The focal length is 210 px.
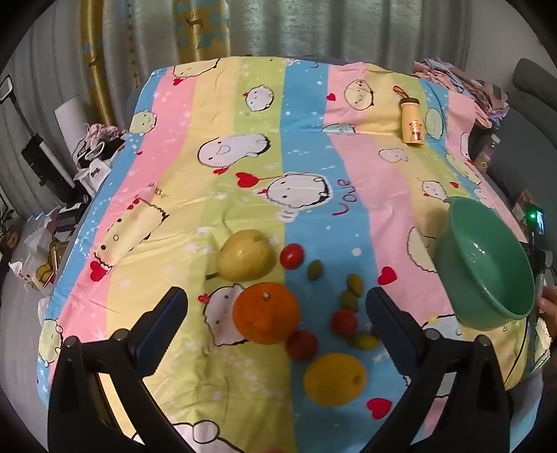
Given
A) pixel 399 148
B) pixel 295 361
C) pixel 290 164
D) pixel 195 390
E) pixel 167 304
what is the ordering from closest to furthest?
pixel 167 304 < pixel 195 390 < pixel 295 361 < pixel 290 164 < pixel 399 148

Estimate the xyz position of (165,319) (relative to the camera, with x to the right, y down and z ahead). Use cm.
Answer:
(-5.0, 4.0, 7.8)

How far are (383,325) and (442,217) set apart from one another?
1.123ft

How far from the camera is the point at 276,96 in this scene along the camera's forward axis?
1.621 ft

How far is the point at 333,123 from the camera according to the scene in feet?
1.74

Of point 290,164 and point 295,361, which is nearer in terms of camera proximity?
point 295,361

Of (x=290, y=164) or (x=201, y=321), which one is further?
(x=290, y=164)

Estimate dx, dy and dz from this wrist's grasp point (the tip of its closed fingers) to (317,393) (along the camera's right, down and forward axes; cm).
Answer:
(3.1, 10.0, 0.4)

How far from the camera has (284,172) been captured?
381 millimetres

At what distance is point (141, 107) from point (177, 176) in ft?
1.02

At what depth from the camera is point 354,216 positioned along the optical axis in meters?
0.29

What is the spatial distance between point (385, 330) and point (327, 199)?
25.7 centimetres

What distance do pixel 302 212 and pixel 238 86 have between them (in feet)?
1.40

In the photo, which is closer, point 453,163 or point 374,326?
point 374,326

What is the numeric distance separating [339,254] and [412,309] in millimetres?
120

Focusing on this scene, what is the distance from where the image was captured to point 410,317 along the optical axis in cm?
7.4

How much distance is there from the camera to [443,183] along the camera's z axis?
1.265 ft

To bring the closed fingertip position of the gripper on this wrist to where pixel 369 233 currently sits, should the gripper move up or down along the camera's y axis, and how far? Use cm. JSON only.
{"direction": "up", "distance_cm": 2.7}

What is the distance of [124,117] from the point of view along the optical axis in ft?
2.27

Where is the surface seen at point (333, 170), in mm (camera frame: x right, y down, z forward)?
(100, -107, 380)

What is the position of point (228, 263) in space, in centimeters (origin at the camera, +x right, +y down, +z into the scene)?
(-5.5, 3.8, 22.3)

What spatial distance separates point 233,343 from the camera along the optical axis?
197 millimetres

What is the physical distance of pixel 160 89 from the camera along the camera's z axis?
1.462ft

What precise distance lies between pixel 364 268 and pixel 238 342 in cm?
17.6

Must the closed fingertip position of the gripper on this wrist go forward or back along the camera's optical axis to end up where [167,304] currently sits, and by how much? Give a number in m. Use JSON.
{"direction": "back", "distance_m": 0.047}

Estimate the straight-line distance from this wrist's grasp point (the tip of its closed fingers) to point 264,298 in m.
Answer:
0.06

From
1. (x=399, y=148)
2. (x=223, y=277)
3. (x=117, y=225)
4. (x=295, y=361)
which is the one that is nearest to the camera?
(x=295, y=361)
